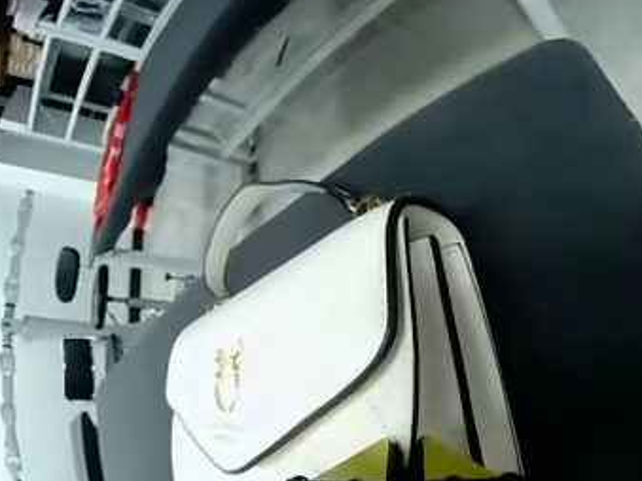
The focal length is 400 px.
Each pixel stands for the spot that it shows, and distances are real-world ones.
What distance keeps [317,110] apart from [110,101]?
284.3 centimetres

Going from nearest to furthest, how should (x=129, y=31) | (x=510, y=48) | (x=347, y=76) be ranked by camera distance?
(x=510, y=48) < (x=347, y=76) < (x=129, y=31)

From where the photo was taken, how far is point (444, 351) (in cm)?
11.7

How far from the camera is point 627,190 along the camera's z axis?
10.8 centimetres

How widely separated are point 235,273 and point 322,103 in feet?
4.982

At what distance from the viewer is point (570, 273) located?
0.392ft

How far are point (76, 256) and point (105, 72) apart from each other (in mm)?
2591

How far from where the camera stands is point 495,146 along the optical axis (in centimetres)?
15.6

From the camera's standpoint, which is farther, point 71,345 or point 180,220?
point 180,220

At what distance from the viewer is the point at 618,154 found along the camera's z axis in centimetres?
11.3

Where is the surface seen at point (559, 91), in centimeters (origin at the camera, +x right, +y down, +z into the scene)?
(9.4, -6.5, 13.6)

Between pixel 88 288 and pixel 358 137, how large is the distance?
9.169ft

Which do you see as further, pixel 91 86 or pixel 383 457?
pixel 91 86

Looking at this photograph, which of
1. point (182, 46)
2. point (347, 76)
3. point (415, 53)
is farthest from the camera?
point (347, 76)

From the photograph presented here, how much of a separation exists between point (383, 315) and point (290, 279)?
5.0cm

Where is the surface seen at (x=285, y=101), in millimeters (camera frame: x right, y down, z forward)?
(-206, -714, 1980)

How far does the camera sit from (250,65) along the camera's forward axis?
248.1cm

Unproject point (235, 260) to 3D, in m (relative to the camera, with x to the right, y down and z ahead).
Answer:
(-0.068, 0.015, 0.315)

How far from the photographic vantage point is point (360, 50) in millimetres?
1585

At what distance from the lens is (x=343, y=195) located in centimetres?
22.1

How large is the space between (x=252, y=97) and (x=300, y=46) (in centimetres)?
44.5

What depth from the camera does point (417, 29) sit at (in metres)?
1.346

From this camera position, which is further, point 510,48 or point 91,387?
point 91,387
